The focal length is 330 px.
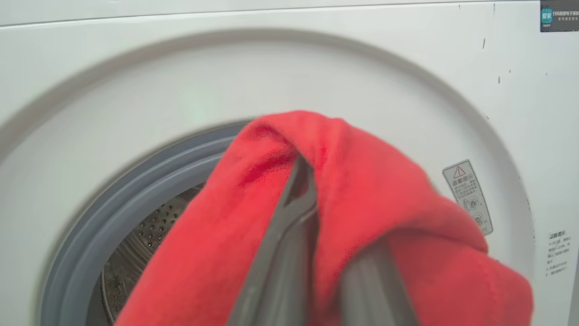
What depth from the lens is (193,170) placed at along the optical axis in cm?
23.9

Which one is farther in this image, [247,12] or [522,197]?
[522,197]

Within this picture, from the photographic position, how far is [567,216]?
286 millimetres

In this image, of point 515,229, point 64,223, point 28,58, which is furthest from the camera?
point 515,229

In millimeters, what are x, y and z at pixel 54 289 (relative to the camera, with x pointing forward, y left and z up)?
(253, 163, -87)

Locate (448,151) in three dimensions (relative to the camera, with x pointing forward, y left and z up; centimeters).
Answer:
(26.7, -13.4, 0.9)

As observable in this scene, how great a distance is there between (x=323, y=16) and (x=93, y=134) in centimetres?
16.6

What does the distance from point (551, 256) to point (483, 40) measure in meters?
0.223

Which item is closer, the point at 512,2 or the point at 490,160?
the point at 512,2

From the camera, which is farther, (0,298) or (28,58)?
(0,298)

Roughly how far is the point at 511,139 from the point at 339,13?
0.175m

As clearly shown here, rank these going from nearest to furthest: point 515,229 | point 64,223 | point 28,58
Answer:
1. point 28,58
2. point 64,223
3. point 515,229

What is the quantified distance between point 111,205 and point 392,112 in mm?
210

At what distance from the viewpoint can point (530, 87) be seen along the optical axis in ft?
0.790

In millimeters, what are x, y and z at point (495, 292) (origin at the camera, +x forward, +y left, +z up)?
(79, -51, -32)

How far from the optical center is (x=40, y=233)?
241 mm

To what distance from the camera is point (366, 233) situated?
70 millimetres

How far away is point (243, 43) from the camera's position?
213 mm

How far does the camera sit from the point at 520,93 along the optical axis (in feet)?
0.791

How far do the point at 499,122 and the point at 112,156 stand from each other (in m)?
0.285

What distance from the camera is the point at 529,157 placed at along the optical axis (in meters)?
0.259

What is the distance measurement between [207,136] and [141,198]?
6.1cm

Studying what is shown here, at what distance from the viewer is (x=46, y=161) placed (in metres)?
0.227
